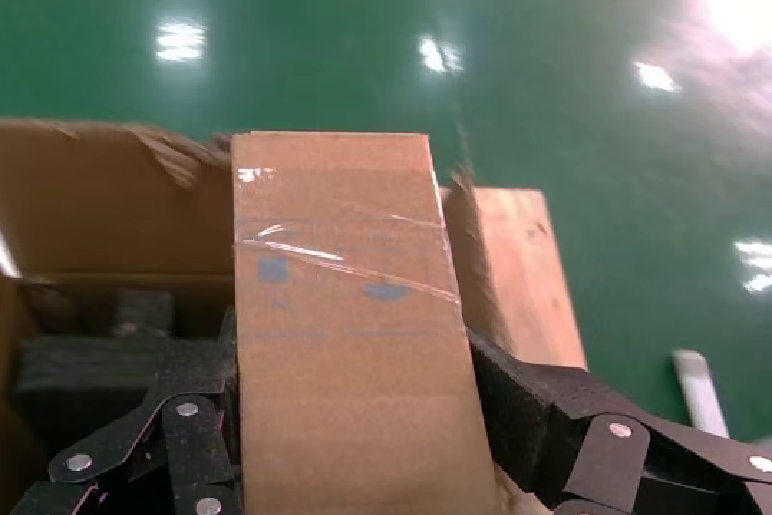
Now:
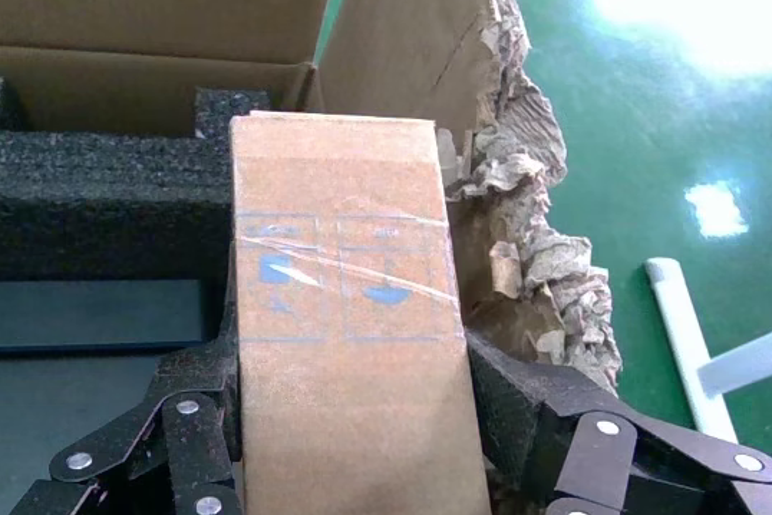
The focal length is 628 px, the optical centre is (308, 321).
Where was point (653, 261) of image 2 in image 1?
[679, 353]
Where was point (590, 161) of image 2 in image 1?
[619, 255]
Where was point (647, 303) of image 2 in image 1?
[673, 396]
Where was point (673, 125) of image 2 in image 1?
[702, 222]
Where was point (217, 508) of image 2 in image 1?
on the gripper
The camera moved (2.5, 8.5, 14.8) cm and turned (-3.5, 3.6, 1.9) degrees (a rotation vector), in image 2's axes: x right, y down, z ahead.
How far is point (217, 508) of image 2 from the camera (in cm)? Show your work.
Match in image 1: it moves with the camera, so can't triangulate
Depth ~ 9.1 cm
